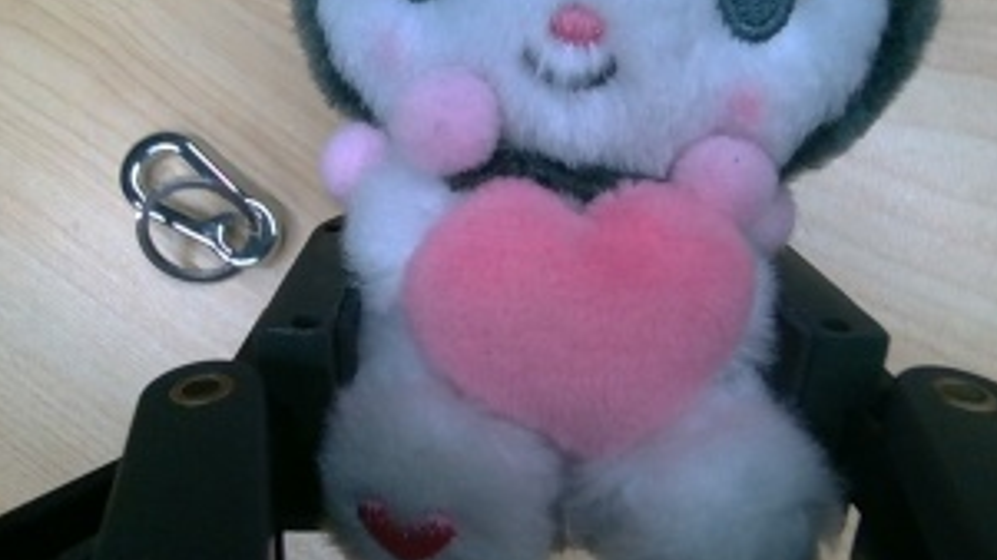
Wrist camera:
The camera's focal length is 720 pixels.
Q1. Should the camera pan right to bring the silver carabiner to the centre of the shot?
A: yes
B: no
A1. B

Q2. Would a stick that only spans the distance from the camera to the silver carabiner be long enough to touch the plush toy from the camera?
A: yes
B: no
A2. A

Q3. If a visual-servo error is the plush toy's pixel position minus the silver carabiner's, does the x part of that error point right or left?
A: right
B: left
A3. A

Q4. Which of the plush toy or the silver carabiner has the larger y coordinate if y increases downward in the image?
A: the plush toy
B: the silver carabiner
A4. B

